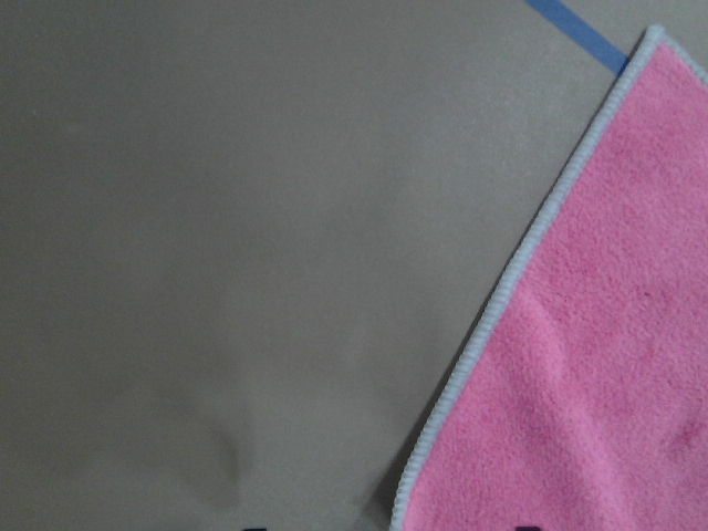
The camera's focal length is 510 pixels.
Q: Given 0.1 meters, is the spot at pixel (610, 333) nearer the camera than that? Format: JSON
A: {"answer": false}
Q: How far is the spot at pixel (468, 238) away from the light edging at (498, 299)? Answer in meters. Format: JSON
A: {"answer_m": 0.027}
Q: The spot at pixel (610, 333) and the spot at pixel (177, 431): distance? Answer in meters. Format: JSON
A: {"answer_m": 0.171}
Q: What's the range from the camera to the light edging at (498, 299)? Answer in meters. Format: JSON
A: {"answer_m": 0.199}
